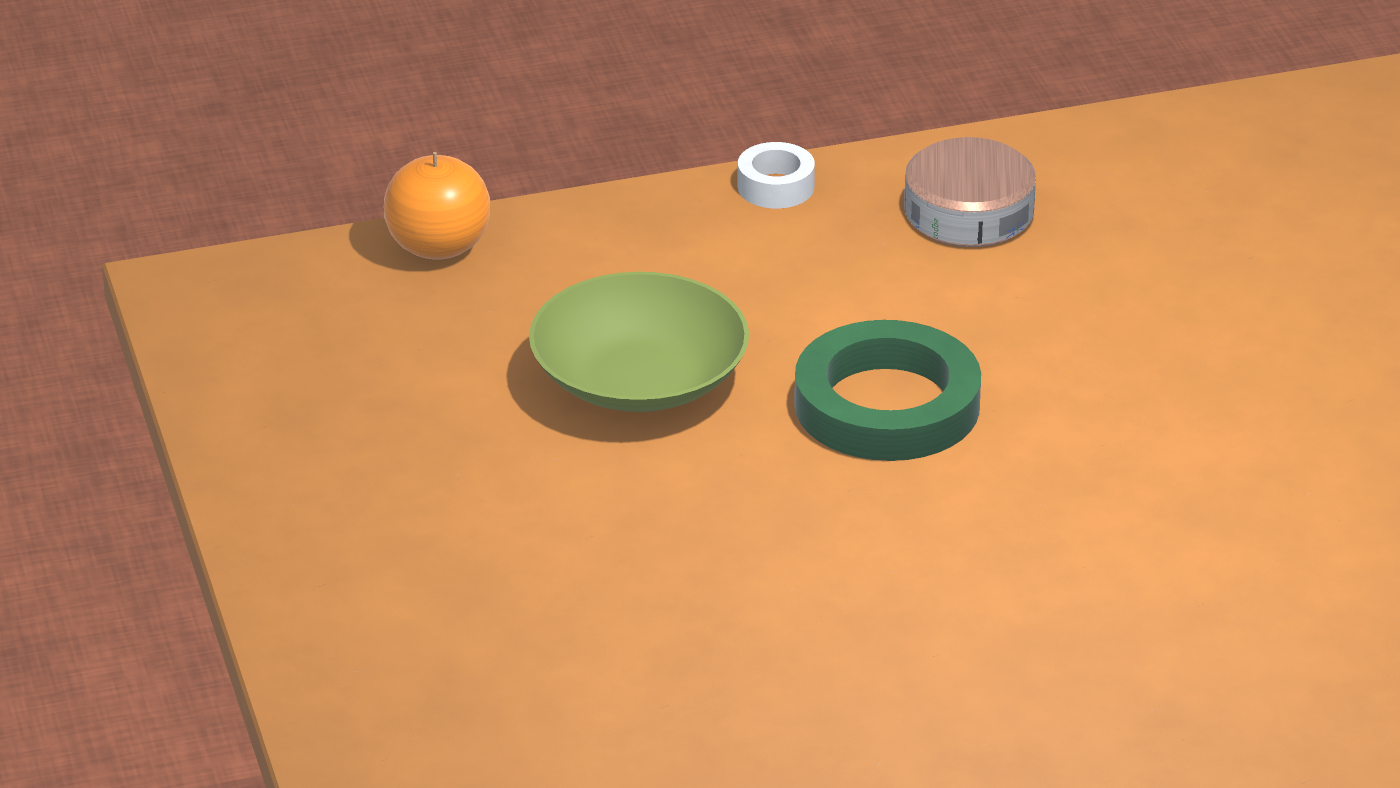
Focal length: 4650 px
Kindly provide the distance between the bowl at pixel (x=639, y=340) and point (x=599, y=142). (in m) I'd say 1.69m.
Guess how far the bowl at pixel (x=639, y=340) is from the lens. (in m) 2.93m or so.
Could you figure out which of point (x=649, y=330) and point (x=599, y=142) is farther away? Point (x=599, y=142) sits farther back.
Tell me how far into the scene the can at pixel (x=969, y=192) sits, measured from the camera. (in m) Around 3.00m.
